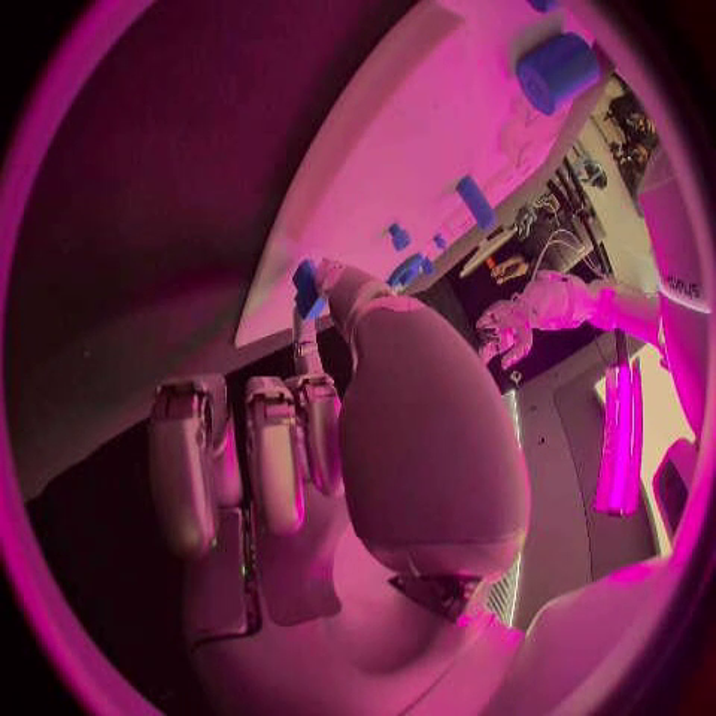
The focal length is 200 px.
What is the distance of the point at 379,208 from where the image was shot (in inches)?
4.12

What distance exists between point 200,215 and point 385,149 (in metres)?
0.082

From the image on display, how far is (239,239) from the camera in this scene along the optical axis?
0.280ft

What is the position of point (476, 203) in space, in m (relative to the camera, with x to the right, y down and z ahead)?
(0.096, -0.096, 0.121)

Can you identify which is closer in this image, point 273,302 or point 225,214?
point 225,214

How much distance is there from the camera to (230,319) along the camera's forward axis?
0.135 metres

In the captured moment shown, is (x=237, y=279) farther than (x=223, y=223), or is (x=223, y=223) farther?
(x=237, y=279)

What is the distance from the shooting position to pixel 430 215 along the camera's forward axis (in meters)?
0.160

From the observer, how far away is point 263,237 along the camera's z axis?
9.5 cm

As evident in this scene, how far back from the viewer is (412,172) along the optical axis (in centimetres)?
8.9

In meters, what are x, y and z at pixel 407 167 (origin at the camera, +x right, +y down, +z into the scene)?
(0.029, -0.079, 0.084)

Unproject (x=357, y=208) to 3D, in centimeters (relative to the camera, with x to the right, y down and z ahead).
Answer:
(0.2, -6.3, 9.5)

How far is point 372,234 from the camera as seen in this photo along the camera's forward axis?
12.6 centimetres

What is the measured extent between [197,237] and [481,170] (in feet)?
0.698

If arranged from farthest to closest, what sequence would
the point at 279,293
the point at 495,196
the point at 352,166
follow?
the point at 495,196, the point at 279,293, the point at 352,166

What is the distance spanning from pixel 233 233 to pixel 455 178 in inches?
5.95

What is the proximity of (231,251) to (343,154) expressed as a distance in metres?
0.068

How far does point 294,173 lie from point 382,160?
40mm

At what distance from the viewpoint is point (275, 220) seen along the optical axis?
89mm

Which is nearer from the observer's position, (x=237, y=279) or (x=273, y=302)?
(x=237, y=279)

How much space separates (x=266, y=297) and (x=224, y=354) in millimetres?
77

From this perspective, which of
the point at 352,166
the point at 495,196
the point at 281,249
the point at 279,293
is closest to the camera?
the point at 352,166

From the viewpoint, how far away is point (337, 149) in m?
0.063
